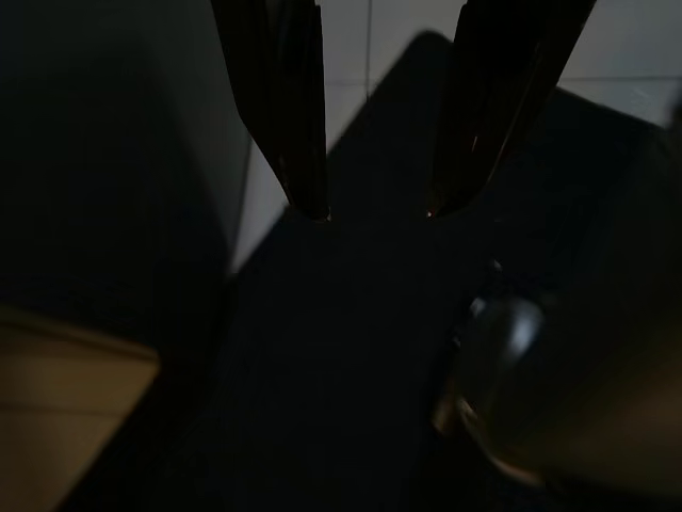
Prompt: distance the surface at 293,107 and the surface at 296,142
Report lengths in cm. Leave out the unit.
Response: 0.8

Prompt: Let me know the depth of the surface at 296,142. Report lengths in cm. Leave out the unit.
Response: 7.8

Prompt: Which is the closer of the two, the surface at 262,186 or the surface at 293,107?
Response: surface at 293,107

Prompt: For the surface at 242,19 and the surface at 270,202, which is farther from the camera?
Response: surface at 270,202

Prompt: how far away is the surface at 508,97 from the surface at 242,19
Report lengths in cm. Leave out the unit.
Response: 4.2

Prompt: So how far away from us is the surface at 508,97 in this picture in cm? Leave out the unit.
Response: 6.8

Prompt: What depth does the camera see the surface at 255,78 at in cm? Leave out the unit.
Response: 6.8

